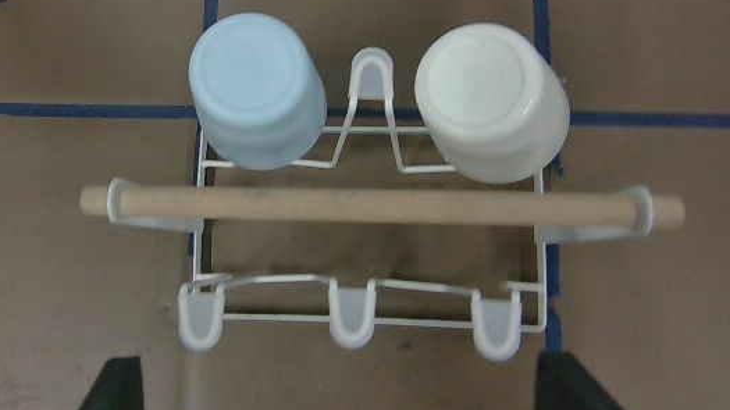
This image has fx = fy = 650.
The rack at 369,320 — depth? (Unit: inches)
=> Its depth is about 11.0in.
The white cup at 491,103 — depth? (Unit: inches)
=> Its depth is about 11.6in.
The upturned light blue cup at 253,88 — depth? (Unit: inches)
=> Its depth is about 11.9in.
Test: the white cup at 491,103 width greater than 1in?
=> yes
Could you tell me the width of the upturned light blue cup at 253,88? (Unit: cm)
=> It's about 6.1cm across.
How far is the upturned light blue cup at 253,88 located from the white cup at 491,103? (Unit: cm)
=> Looks like 10.9cm.
